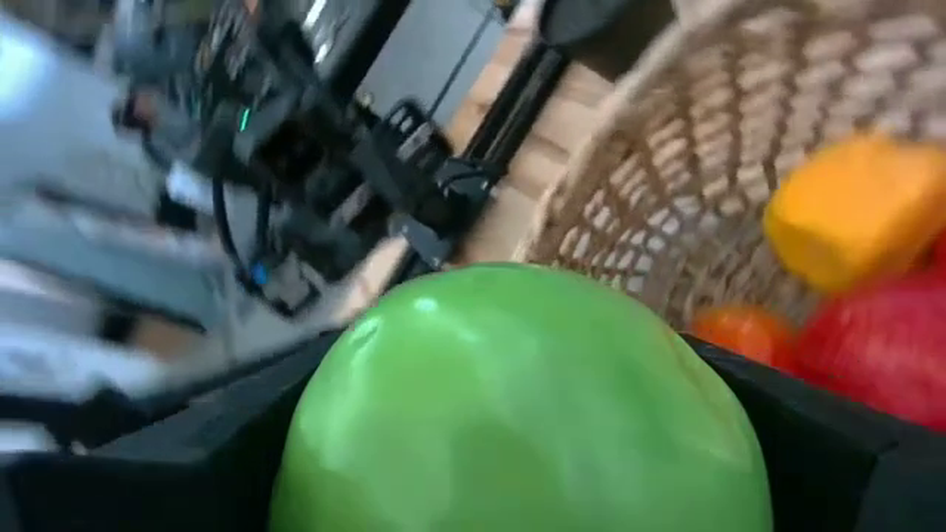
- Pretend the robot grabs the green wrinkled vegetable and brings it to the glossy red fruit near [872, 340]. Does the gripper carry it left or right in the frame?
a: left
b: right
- b: right
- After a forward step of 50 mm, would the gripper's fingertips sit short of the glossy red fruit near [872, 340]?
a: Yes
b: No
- a: Yes
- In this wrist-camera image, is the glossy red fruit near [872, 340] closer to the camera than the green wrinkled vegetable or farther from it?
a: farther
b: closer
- a: farther
